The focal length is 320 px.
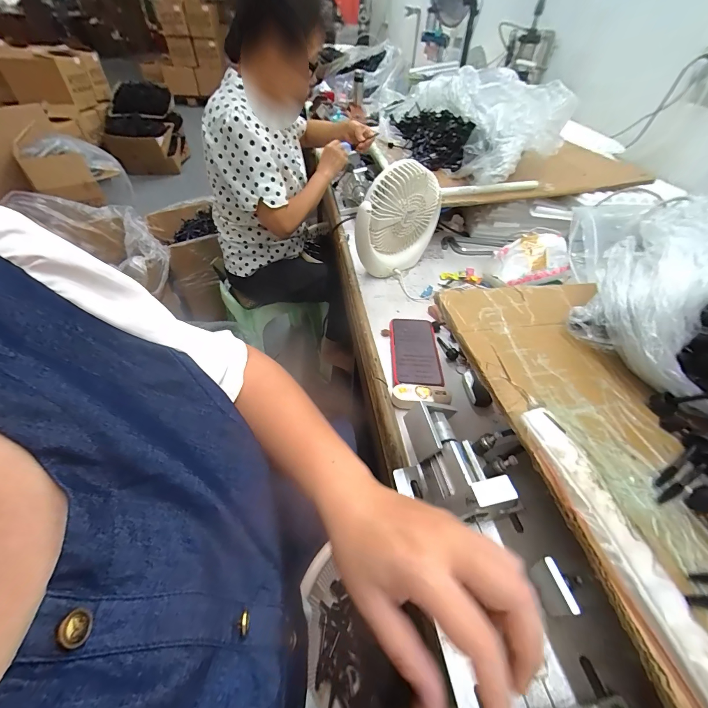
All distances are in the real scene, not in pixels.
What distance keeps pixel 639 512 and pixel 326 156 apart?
38.10 inches

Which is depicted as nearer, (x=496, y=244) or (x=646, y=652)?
(x=646, y=652)

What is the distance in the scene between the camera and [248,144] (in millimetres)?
700

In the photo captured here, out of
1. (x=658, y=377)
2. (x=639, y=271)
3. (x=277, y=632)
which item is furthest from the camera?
(x=639, y=271)

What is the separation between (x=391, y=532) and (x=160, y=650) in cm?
13.3

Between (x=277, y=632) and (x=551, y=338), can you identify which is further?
(x=551, y=338)

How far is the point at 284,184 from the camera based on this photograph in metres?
0.797

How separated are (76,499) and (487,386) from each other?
1.127ft

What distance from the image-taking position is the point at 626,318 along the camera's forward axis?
1.109ft

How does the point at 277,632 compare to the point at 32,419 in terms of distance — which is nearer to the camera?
the point at 32,419

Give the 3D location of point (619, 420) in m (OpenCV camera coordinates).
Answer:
(0.264, 0.066, 0.316)

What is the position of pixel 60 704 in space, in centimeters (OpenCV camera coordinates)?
(-11.8, 14.1, 12.8)

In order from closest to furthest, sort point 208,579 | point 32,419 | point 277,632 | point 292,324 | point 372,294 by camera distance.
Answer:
1. point 32,419
2. point 208,579
3. point 277,632
4. point 372,294
5. point 292,324

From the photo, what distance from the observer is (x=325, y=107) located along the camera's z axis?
1.749 metres

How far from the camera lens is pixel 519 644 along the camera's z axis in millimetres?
164

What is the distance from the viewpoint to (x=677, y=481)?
10.57 inches

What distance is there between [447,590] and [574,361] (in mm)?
308

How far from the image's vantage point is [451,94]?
0.802 metres

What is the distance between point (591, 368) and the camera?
0.362 meters

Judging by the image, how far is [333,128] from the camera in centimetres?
99.2

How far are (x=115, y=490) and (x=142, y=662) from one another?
0.084m

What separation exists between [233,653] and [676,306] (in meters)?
0.453

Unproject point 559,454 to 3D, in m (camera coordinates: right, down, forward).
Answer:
(0.176, 0.086, 0.272)
